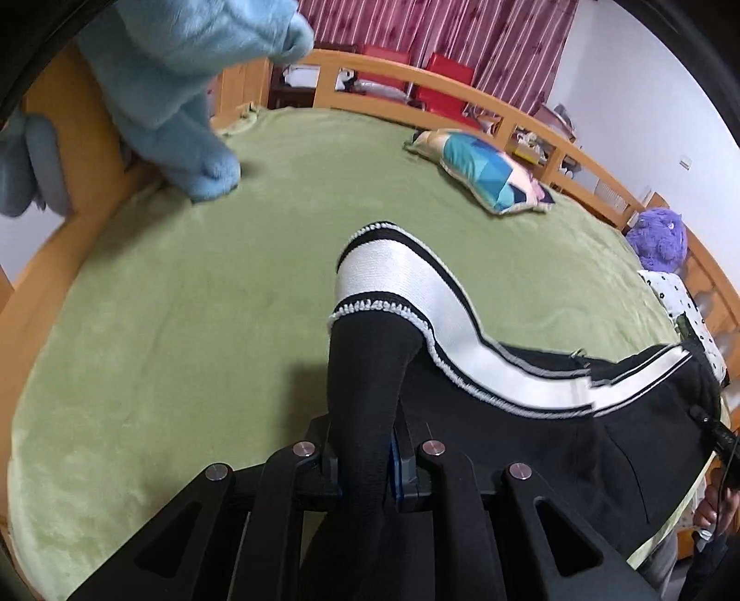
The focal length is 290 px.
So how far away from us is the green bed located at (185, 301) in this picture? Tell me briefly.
Estimated at 23.7 cm.

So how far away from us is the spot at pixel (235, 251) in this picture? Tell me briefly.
Estimated at 29.6 cm.

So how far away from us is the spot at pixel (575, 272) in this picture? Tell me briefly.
Estimated at 50.0 cm.

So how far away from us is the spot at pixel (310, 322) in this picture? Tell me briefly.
Estimated at 25.9 cm.

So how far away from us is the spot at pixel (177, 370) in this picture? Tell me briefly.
Estimated at 19.4 cm.

